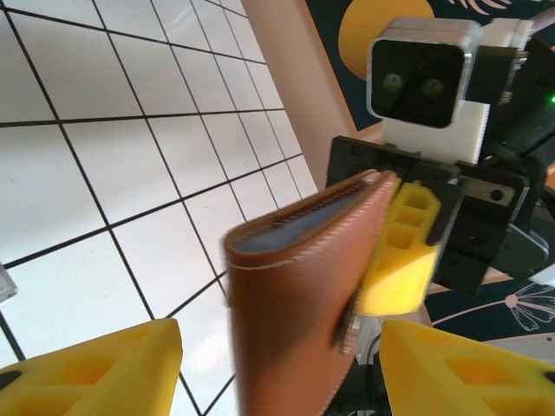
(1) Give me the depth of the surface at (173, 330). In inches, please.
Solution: 3.5 in.
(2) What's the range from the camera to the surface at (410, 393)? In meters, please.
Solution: 0.074 m.
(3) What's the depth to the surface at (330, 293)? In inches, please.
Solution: 4.0 in.
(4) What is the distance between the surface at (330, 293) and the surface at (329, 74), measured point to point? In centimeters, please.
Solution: 70.2 cm.
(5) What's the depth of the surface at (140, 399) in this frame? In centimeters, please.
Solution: 6.9 cm.
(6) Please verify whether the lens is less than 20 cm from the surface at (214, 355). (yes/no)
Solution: No.
